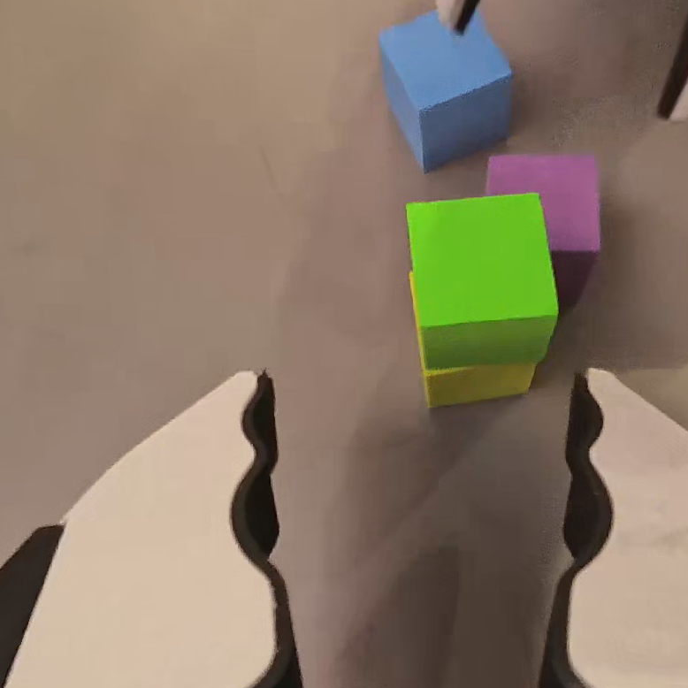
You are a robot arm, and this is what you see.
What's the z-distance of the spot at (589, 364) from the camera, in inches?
About 6.8 in.
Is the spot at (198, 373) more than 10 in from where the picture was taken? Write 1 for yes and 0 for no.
0
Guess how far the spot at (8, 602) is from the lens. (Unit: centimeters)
About 8.1 cm.
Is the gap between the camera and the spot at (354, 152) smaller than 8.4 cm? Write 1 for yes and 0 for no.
0
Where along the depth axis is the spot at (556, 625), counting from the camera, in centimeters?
About 7.1 cm.
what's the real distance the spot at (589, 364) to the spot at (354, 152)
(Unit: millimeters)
About 87 mm.
